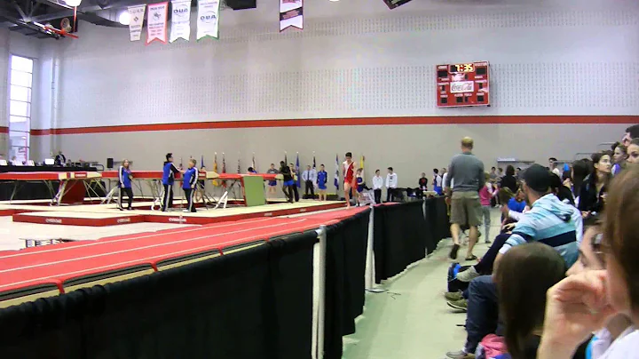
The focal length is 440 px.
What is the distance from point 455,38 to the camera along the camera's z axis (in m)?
18.6

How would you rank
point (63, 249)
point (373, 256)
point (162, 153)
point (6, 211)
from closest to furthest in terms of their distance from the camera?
point (63, 249) < point (373, 256) < point (6, 211) < point (162, 153)

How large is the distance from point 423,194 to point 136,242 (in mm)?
15117

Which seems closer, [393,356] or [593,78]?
[393,356]

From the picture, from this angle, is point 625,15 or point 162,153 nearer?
point 625,15

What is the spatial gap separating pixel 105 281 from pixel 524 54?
19.7m

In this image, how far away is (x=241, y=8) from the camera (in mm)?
20781

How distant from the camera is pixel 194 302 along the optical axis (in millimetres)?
1491

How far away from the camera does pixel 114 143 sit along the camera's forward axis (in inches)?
895

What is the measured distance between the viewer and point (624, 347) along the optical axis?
768 mm

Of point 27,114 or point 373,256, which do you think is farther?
point 27,114

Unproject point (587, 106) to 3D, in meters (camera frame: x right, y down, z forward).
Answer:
(10.64, -2.90, 17.53)

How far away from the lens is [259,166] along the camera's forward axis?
20703 mm

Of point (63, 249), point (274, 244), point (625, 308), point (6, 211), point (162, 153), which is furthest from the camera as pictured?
point (162, 153)

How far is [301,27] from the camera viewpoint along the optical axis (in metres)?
15.8

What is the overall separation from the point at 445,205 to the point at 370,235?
5.37 metres

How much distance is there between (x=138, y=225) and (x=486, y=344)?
8156 millimetres

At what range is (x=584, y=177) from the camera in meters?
6.42

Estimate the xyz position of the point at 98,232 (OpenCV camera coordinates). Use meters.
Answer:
(-3.86, 0.92, 7.71)

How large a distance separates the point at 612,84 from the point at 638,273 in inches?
805

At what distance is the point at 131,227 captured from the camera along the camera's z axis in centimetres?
859

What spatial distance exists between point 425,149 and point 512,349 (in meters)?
17.6

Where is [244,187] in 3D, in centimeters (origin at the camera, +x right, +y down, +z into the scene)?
(-221, 25, 1303)
